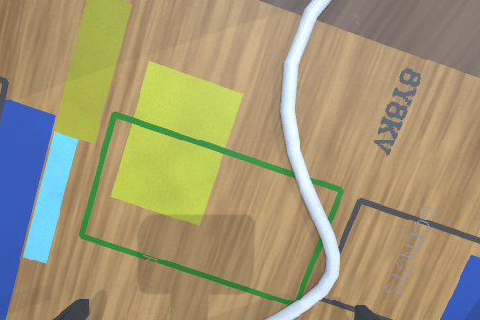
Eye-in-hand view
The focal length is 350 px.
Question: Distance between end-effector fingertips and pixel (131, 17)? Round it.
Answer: About 13 centimetres.

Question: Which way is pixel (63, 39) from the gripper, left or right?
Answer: Left.

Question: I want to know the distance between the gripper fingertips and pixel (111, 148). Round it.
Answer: About 9 centimetres.

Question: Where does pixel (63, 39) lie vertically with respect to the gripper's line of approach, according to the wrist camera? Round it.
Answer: Up: 11 centimetres.

